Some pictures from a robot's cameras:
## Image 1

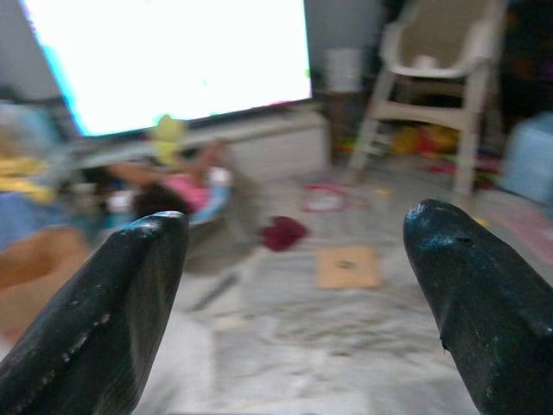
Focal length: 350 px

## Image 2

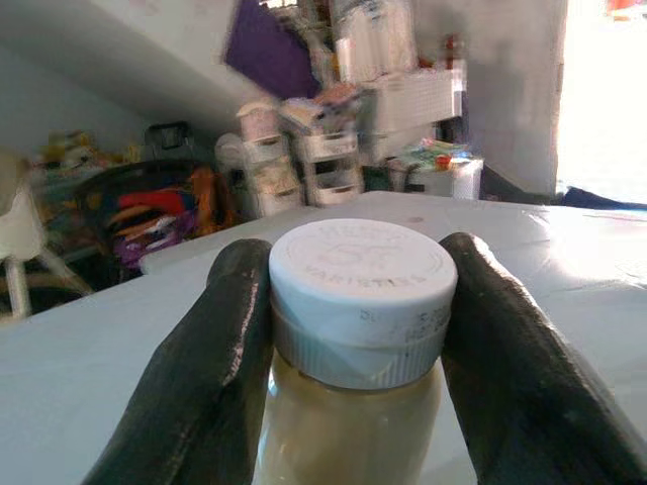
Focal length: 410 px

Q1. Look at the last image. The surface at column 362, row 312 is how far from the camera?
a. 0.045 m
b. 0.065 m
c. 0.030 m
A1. b.

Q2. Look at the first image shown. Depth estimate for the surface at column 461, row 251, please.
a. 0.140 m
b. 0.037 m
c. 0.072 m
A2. c.

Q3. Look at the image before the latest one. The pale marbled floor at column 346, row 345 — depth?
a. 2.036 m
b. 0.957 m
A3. b.

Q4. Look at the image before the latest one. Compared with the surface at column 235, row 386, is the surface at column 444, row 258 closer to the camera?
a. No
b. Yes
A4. b.

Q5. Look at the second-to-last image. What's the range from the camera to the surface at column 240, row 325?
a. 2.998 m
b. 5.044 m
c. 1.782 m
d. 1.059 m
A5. d.

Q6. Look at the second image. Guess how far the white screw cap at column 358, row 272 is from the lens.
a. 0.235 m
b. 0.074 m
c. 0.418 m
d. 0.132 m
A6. b.

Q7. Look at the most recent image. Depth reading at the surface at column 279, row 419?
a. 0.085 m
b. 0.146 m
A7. a.

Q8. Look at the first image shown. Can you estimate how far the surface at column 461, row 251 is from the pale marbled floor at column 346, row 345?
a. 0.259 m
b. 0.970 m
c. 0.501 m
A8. b.

